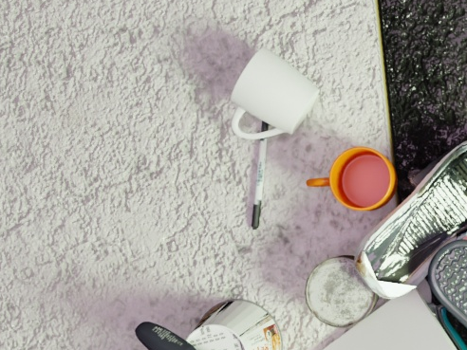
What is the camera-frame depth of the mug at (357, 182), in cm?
110.1
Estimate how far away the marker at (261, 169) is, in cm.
115.8
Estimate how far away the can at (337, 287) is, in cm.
112.6
